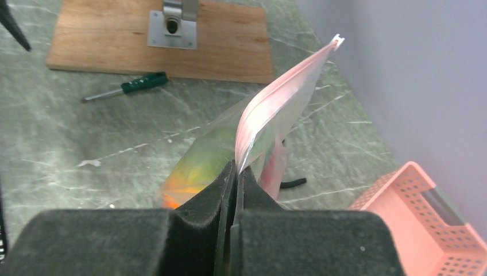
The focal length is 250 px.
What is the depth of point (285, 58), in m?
0.606
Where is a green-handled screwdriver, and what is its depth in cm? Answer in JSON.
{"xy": [154, 80], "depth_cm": 47.8}
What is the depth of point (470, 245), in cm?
45.2
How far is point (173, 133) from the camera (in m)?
0.469
